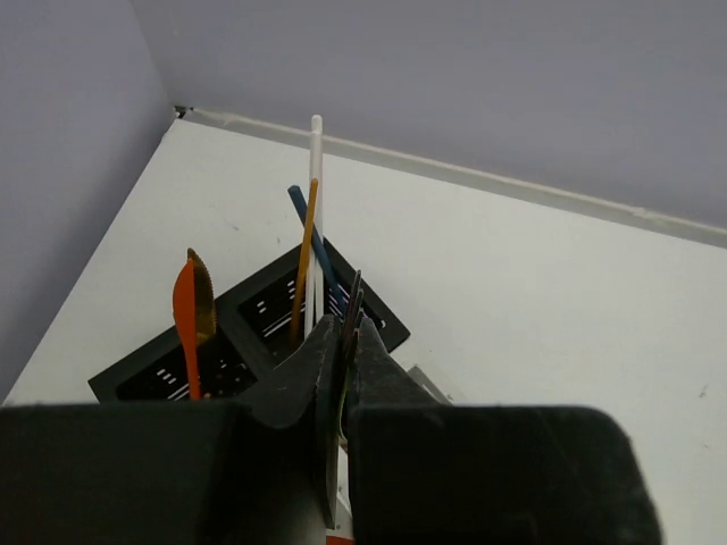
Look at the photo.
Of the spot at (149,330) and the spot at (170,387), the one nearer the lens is the spot at (170,387).
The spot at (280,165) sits 21.2 inches from the camera.
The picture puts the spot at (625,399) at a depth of 17.1 inches.
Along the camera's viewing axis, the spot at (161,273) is 18.1 inches out.
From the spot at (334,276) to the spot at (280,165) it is 10.0 inches.
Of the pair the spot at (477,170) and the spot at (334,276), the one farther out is the spot at (477,170).
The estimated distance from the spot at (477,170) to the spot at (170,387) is 17.3 inches.
